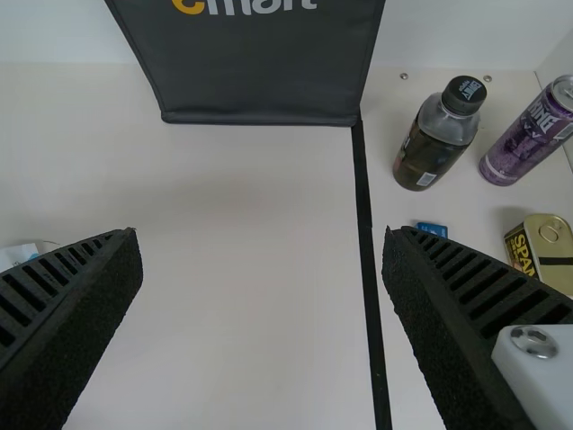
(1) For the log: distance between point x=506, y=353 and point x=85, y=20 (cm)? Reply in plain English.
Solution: Estimated: 66 centimeters.
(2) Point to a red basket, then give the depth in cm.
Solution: I can't spot any red basket.
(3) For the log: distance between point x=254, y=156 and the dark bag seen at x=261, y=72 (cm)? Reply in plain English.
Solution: 12 centimeters or so.
